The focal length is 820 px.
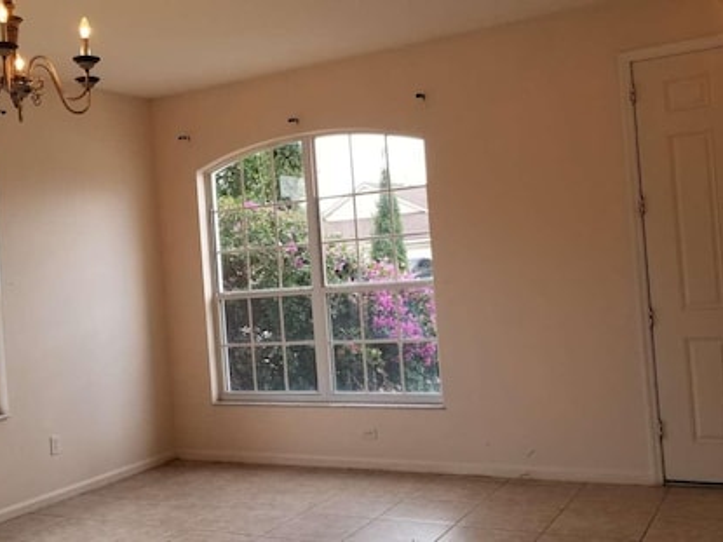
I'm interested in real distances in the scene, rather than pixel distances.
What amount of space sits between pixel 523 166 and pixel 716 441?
1817 mm

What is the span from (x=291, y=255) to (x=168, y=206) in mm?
1065

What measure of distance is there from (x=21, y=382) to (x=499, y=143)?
322 cm

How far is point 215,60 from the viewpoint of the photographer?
202 inches

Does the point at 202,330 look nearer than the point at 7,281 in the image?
No

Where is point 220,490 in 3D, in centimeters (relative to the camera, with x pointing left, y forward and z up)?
(88, 506, -137)

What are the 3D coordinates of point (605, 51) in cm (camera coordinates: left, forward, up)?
(-134, 470, 122)

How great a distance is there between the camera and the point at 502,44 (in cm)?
494

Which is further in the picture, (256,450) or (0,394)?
(256,450)

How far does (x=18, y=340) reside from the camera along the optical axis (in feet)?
15.9

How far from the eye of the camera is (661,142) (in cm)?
462

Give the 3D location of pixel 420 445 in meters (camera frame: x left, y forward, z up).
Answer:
(-0.37, 5.27, -1.10)

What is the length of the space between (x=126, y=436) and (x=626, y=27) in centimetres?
409

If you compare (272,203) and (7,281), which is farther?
(272,203)

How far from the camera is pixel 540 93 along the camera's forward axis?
4.86 meters

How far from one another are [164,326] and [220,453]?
1.03 meters

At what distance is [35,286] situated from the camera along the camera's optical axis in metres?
5.00

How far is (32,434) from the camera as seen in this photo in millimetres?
4904

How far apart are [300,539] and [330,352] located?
1.77 metres

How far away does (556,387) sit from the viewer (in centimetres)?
489

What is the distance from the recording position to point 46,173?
201 inches
